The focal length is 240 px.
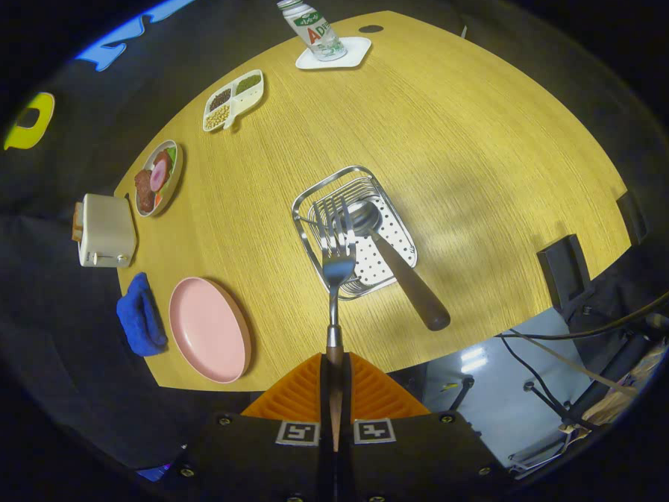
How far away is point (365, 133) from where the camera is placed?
11.47 inches

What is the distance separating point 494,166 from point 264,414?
32.7cm

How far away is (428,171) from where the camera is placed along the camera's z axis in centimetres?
25.7

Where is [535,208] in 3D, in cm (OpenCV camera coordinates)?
(22.8, -5.9, 20.6)

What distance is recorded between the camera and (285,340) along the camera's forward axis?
0.300 m

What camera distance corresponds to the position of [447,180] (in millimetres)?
249

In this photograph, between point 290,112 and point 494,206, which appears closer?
point 494,206

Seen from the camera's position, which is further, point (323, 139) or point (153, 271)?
point (153, 271)

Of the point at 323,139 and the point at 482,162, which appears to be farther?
the point at 323,139

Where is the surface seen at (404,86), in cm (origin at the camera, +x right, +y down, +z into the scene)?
(10.4, -28.8, 27.7)

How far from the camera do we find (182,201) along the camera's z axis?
1.376 feet

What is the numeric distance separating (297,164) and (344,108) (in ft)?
0.411

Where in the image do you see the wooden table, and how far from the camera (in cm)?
(487,154), 23.2 cm

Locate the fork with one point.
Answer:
(337,269)

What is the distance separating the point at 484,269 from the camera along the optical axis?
225 mm

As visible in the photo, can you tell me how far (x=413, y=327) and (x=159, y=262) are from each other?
1.653 feet

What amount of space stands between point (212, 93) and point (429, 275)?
2.303 feet

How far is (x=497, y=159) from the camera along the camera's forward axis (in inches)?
8.91

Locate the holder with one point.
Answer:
(309, 206)

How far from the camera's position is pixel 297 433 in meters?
0.058
